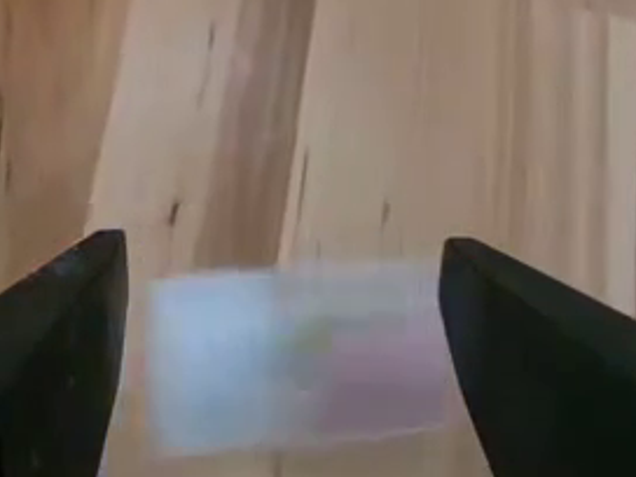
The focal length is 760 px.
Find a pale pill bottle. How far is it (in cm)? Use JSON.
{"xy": [295, 358], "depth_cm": 17.2}
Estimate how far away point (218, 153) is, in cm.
18.2
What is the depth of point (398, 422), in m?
0.172
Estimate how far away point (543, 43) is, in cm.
20.1
